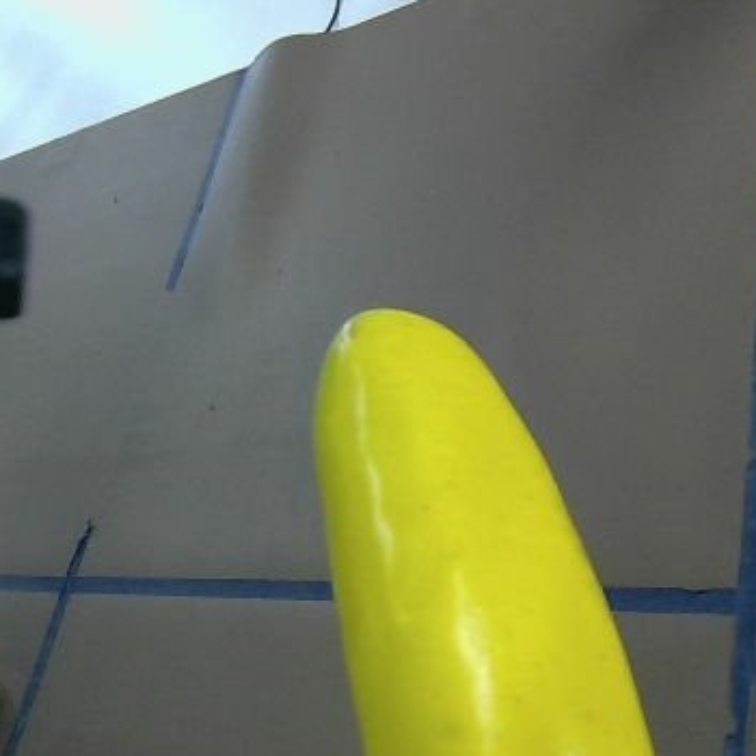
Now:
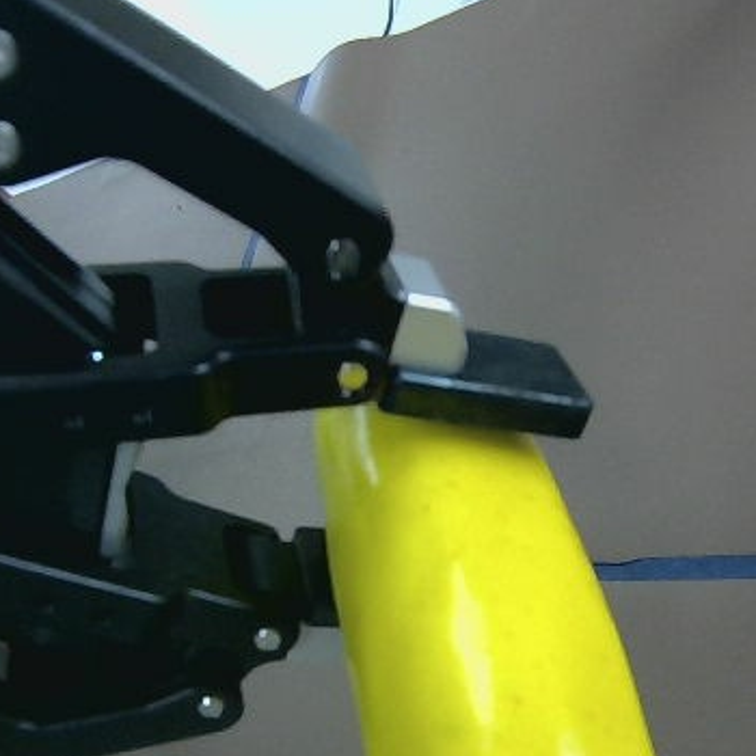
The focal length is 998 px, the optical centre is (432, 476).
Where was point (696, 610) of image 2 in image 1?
hidden
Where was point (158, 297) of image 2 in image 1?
moved
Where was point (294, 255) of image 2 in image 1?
moved
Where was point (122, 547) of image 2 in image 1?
moved
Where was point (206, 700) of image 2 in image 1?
moved
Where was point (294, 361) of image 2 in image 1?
moved
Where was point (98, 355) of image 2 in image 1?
moved
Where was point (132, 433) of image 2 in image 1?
moved
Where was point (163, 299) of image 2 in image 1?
moved
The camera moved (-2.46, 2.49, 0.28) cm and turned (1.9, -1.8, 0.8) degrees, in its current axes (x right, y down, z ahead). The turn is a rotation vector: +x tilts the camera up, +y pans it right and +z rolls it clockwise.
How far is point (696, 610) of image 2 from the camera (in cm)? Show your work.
Same point in image 1: hidden, so can't triangulate
Depth by eye ≈ 38.3 cm
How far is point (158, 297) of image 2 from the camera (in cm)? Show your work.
Same point in image 1: it moved, so can't triangulate
Depth by eye ≈ 15.4 cm
